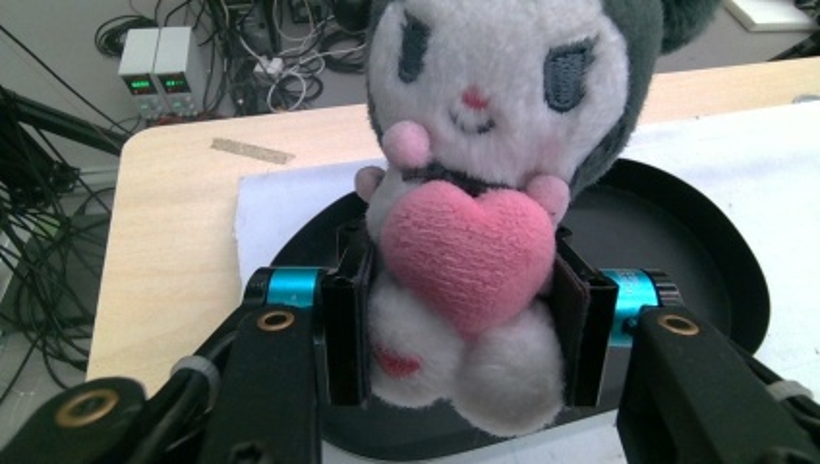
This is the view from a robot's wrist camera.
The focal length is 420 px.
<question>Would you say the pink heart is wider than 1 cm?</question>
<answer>yes</answer>
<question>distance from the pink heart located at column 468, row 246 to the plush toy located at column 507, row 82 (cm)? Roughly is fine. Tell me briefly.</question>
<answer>Around 3 cm.</answer>
